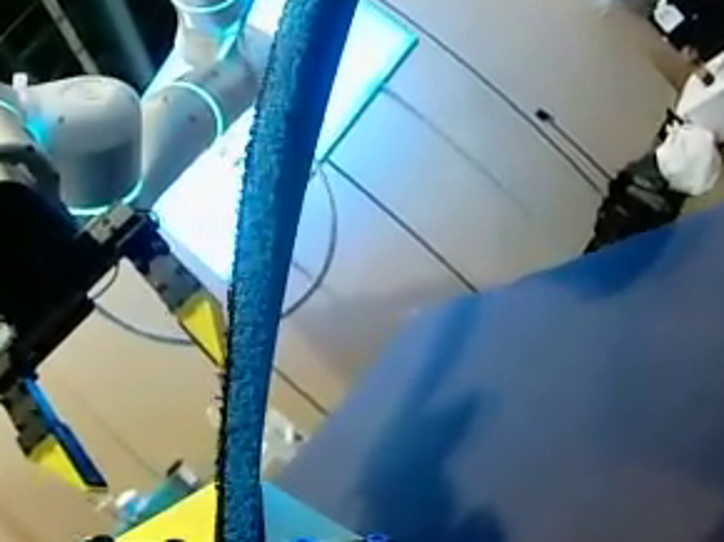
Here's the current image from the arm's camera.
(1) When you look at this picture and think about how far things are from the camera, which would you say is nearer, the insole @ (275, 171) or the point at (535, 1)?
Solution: The insole @ (275, 171)
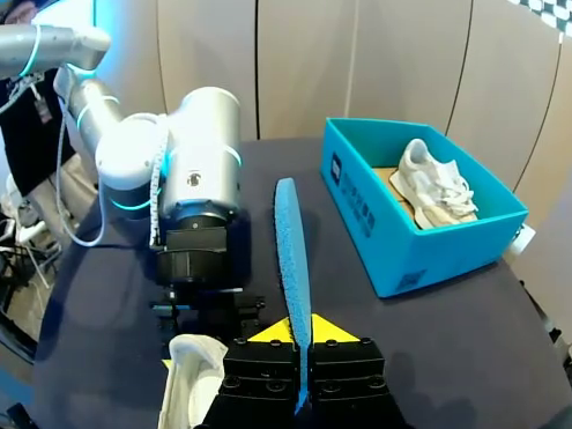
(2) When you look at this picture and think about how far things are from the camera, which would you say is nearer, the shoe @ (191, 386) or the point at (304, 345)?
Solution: The point at (304, 345)
